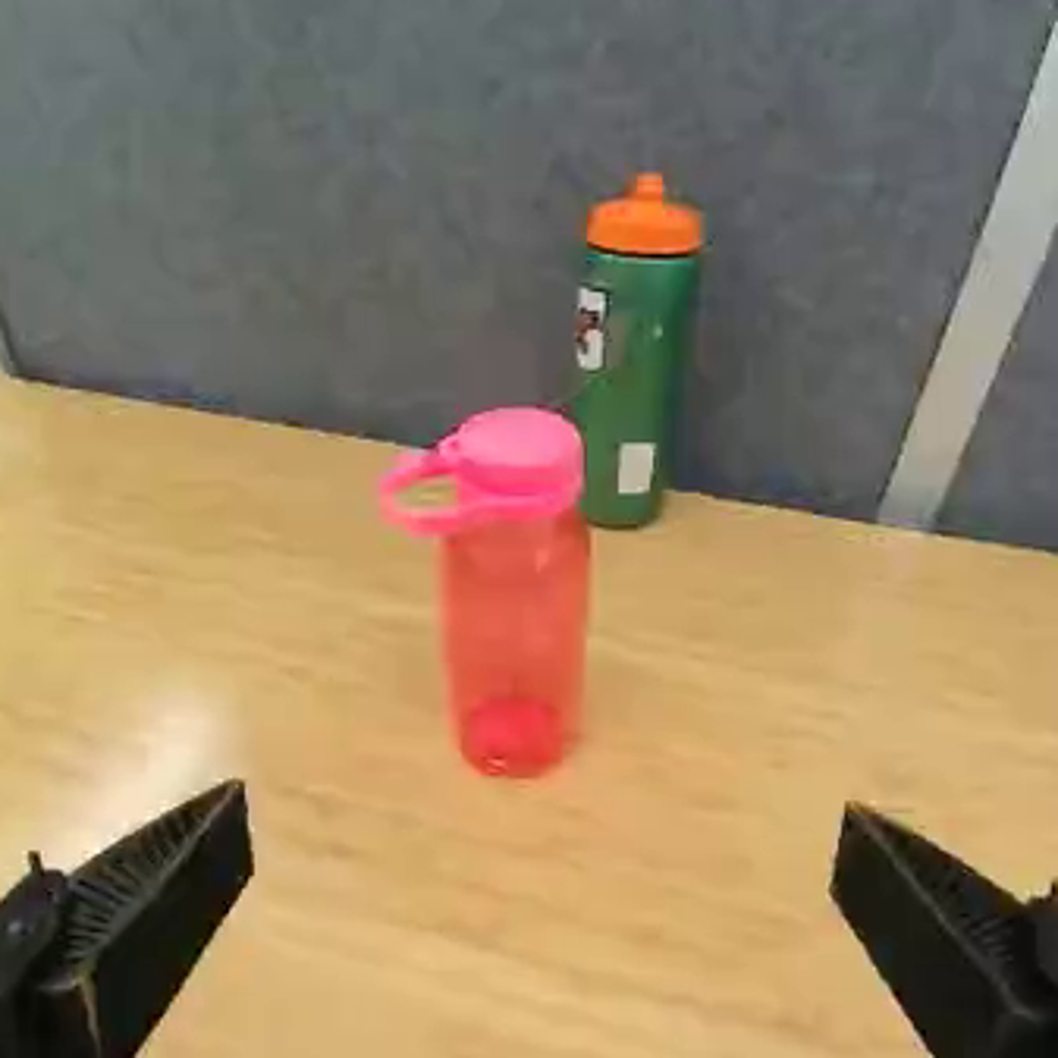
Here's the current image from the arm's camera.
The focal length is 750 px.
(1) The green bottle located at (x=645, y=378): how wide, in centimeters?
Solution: Maybe 7.1 centimeters.
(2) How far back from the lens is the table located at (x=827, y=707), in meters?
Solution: It's 0.425 meters away.
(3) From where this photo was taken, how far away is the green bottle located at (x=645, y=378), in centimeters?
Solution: About 48.2 centimeters from the camera.
